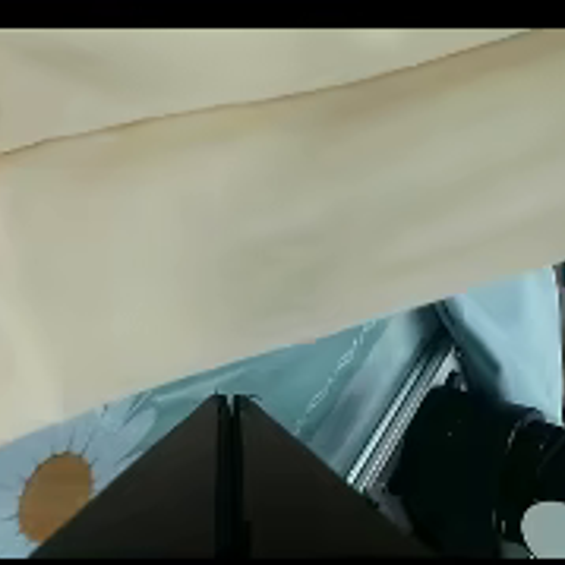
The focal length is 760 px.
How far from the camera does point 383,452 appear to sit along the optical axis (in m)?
0.530

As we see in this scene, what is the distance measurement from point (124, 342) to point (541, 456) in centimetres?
28.1

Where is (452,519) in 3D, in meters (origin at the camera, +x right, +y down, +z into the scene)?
(0.111, 0.155, 0.498)

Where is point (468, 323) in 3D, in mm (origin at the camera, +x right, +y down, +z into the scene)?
(139, 31, 574)

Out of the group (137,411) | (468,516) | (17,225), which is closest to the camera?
(17,225)

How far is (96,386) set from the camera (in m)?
0.311

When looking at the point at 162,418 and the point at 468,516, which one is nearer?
the point at 162,418

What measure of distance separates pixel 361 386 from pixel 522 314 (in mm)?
159

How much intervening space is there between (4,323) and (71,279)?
0.031 metres

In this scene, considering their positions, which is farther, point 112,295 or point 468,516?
point 468,516

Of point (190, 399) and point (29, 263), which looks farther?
point (190, 399)

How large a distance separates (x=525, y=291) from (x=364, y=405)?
0.542 ft

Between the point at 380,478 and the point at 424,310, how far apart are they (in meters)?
0.129

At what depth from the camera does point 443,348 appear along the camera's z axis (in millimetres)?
590

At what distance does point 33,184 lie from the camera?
0.930ft

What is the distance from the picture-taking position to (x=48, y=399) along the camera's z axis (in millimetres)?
299

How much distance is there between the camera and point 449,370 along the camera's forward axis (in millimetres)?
591

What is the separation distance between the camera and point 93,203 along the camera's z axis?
0.971ft

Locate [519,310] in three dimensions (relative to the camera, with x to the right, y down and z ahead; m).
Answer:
(0.181, 0.022, 0.592)

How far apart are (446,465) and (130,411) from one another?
0.249m

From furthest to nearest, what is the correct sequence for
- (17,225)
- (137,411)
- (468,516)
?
(468,516)
(137,411)
(17,225)

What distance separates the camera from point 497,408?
1.701 ft

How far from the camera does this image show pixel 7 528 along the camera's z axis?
0.302m
